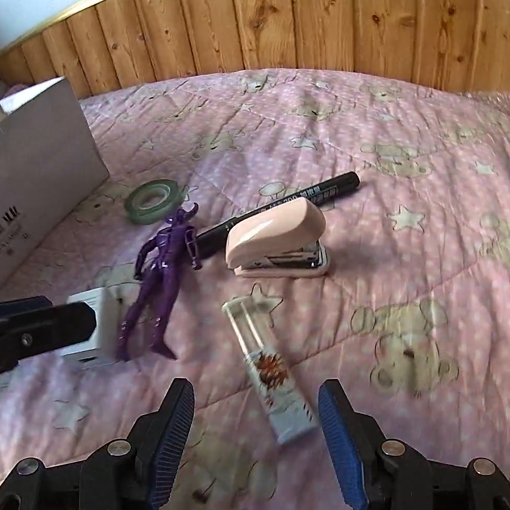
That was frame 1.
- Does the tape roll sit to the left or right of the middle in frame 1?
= left
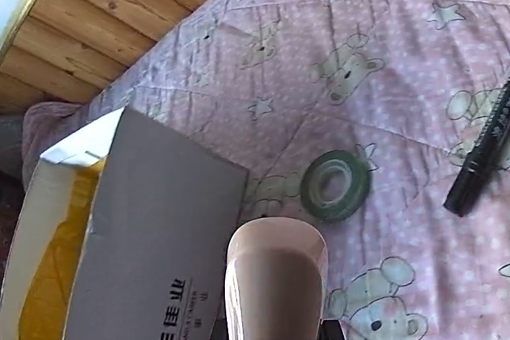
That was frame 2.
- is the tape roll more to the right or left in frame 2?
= right
